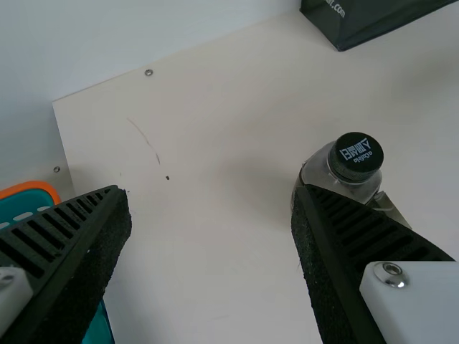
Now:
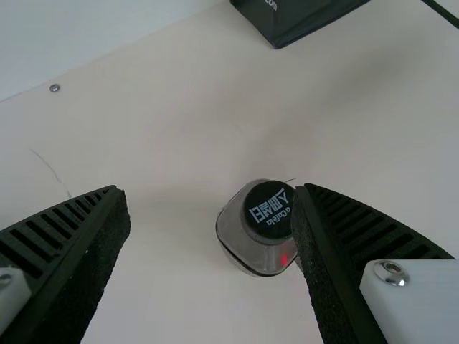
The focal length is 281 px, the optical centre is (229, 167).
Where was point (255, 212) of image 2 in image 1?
[344, 152]
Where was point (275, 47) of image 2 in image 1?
[339, 50]
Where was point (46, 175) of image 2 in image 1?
[140, 140]
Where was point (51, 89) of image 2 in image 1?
[146, 73]
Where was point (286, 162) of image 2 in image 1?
hidden
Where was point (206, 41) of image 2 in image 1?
[277, 42]
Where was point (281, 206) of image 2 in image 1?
[365, 150]
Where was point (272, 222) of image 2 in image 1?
[358, 160]
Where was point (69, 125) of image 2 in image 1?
[159, 102]
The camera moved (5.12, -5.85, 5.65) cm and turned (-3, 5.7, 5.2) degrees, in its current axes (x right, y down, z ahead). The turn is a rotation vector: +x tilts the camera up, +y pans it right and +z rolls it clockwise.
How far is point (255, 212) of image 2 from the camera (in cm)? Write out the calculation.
In image 1: (344, 152)
Lens distortion: small
Without the rotation = (344, 152) rotated by (3, -5.7, -5.2) degrees = (311, 129)
Shift in y = 129 - 212 = -83 px
Pixels from centre = 129 - 167 = -38 px
Depth = (focal length × move down - pixels from centre × move ahead) / shift = (281 × (-5.85) - (-38) × 5.65) / (-83) = (-1643.85 - (-214.7)) / (-83) = -1429.15 / (-83) = 17.2 cm
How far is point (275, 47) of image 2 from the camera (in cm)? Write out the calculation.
In image 1: (339, 50)
Lens distortion: small
Without the rotation = (339, 50) rotated by (3, -5.7, -5.2) degrees = (299, 28)
Shift in x = 299 - 275 = 24 px
Pixels from centre = 299 - 229 = 70 px
Depth = (focal length × move right - pixels from centre × move ahead) / shift = (281 × 5.12 - 70 × 5.65) / 24 = (1438.72 - 395.5) / 24 = 1043.22 / 24 = 43.5 cm
